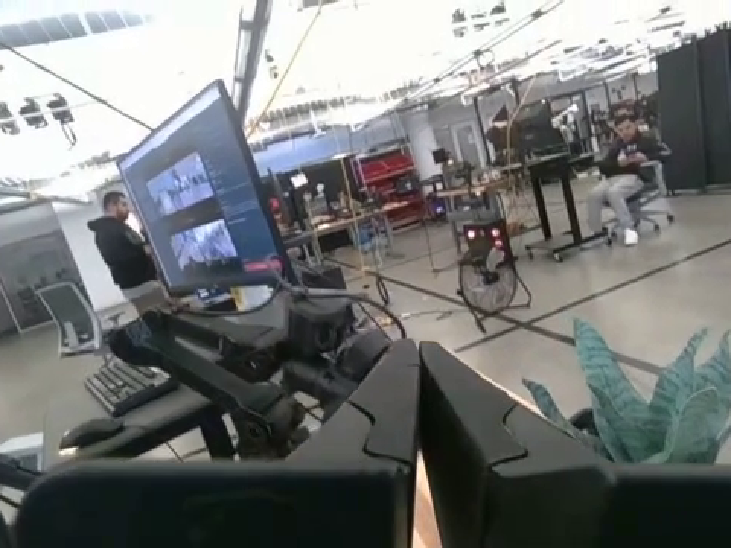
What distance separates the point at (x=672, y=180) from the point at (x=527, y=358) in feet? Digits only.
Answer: 12.8
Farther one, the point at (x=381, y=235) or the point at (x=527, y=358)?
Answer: point at (x=381, y=235)
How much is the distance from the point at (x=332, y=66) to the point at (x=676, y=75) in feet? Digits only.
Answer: 12.4
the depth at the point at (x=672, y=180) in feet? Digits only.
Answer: 18.4
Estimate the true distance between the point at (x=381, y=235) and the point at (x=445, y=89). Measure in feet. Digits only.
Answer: 5.7
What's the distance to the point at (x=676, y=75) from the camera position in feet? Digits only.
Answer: 17.7
